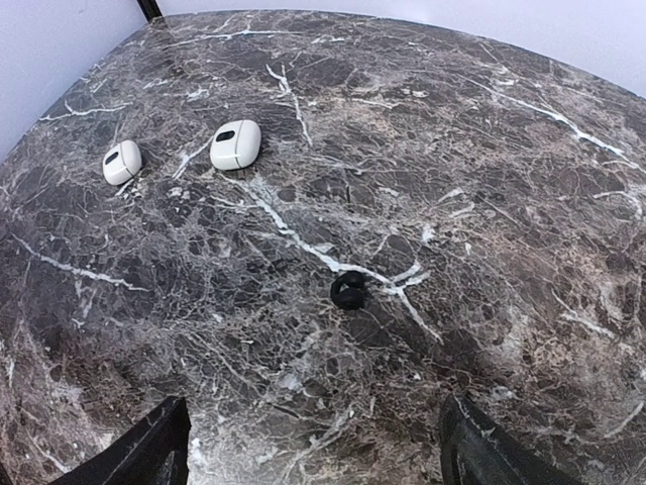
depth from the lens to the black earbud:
21.2 cm
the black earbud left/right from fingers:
right: 2.1 cm
